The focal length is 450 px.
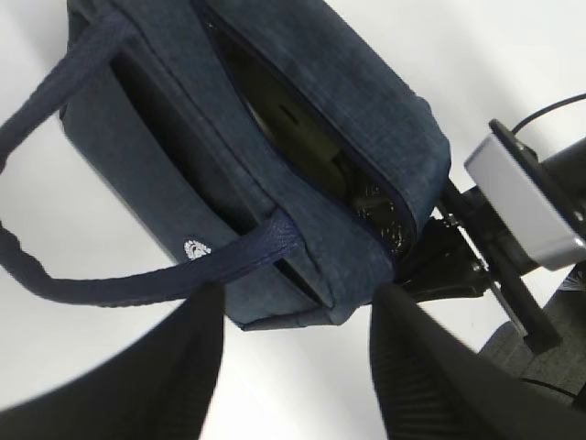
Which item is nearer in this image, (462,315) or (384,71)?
(384,71)

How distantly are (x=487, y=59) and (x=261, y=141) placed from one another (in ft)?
1.333

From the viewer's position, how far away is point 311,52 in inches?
8.40

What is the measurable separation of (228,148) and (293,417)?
0.998ft

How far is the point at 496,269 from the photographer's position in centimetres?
24.7

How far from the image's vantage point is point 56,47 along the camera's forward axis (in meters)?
0.403

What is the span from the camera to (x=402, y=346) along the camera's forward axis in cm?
9.6

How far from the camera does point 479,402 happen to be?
2.62 inches

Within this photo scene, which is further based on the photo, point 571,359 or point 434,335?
point 571,359

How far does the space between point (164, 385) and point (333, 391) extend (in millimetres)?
383

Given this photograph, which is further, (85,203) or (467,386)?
(85,203)

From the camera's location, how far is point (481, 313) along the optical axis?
0.435 meters

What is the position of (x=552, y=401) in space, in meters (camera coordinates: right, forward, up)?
(0.039, 0.068, -0.030)

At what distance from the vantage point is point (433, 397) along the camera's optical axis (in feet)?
0.258

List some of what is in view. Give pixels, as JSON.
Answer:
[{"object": "lunch box", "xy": [295, 129]}]

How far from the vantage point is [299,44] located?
0.212 metres

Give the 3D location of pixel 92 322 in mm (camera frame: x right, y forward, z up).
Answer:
(-165, 374, -96)

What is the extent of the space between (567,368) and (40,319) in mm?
1444
